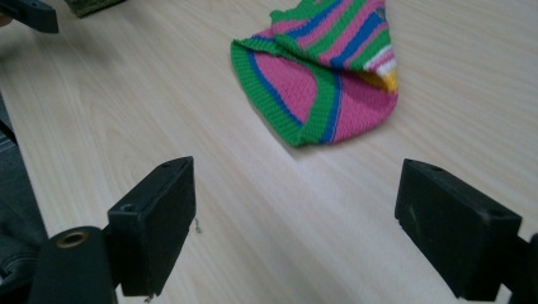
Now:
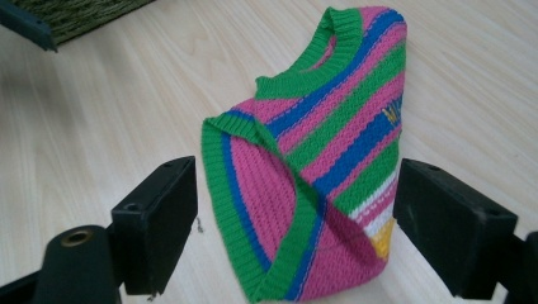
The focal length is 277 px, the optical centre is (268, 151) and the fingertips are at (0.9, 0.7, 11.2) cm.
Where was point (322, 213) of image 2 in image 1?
[340, 87]
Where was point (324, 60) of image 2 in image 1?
out of view
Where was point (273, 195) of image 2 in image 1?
[298, 82]
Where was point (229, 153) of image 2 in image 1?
[255, 64]
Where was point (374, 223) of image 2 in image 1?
[384, 66]
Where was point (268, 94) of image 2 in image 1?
[282, 18]
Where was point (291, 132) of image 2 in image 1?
[306, 37]
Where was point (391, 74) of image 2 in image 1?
out of view
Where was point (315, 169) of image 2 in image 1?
[329, 54]
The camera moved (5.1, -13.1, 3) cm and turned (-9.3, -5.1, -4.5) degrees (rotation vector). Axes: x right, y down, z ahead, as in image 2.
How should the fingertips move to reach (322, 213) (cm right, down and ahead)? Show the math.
Same point in image 1: (340, 87)
Lens distortion: small
Corrected for the turn = (340, 87) rotated by (9.3, 5.1, 4.5) degrees = (379, 42)
Disparity in y = 42 - 213 = -171 px
Pixels from centre = 42 - 151 = -109 px
Depth = (focal length * move down - pixels from centre * move ahead) / disparity = (277 * (-13.1) - (-109) * 3) / (-171) = (-3628.7 - (-327)) / (-171) = -3301.7 / (-171) = 19.3 cm
Right of the camera = (x - centre x) * depth / focal length = (322 - 268) * 19.3 / 277 = 3.8 cm
Down from the camera = (y - centre y) * depth / focal length = (213 - 151) * 19.3 / 277 = 4.3 cm
From the fingertips = (right, down, depth) - fingertips = (3.8, 4.3, 19.3) - (0.9, 0.7, 11.2) = (2.9, 3.6, 8.1) cm
Is that point where the fingertips would close? no
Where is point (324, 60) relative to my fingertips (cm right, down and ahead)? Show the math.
Same point in image 1: out of view, so can't triangulate
Depth by eye: about 23.7 cm
Right of the camera = (x - centre x) * depth / focal length = (324 - 268) * 23.7 / 277 = 4.8 cm
Down from the camera = (y - centre y) * depth / focal length = (60 - 151) * 23.7 / 277 = -7.8 cm
From the fingertips = (right, down, depth) - fingertips = (4.8, -7.8, 23.7) - (0.9, 0.7, 11.2) = (3.9, -8.5, 12.5) cm
Is that point where the fingertips would close? no
